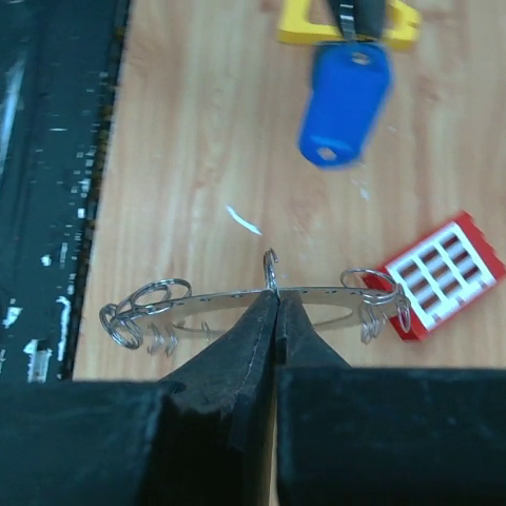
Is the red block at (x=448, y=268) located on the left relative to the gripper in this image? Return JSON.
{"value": false}
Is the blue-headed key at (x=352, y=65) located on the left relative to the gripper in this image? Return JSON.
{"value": false}
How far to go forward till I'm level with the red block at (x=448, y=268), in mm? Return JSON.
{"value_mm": 133}
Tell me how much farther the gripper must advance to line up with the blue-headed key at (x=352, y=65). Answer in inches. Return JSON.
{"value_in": 1.5}
